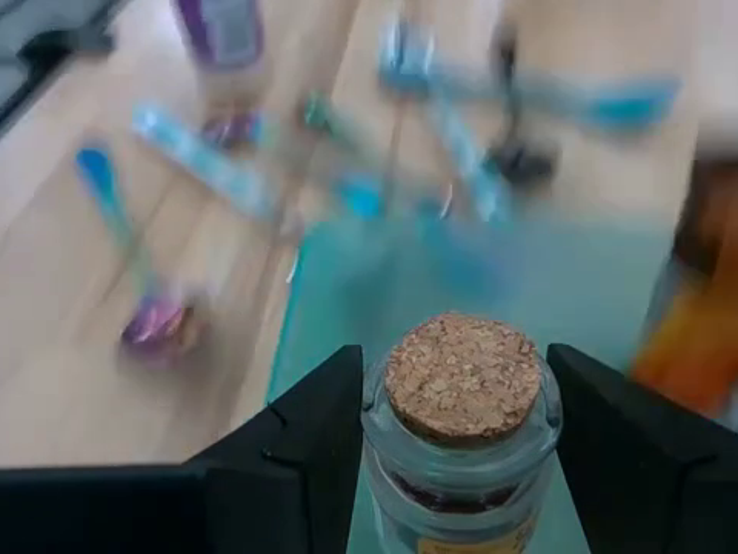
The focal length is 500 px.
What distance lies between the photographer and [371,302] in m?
0.216

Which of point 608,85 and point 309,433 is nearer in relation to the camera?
point 309,433

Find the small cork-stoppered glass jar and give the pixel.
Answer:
[466,403]

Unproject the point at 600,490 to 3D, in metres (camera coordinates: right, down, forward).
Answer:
(0.037, 0.034, 0.077)

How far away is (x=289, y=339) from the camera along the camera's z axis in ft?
0.682

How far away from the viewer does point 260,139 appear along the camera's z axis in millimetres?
293

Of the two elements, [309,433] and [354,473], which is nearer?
[309,433]

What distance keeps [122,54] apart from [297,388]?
35.9 centimetres

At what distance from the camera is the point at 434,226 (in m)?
0.243

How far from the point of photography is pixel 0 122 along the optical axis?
0.313 metres

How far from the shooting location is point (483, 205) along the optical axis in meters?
0.251

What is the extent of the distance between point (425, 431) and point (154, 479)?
0.056 metres

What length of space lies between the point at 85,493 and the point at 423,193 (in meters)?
0.236

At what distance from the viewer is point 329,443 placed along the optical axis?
7.2 centimetres

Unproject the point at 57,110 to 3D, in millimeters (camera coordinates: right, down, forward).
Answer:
(-190, -102, 318)

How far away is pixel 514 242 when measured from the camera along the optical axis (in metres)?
0.236

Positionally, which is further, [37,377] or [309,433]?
[37,377]

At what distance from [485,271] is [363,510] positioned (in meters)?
0.114
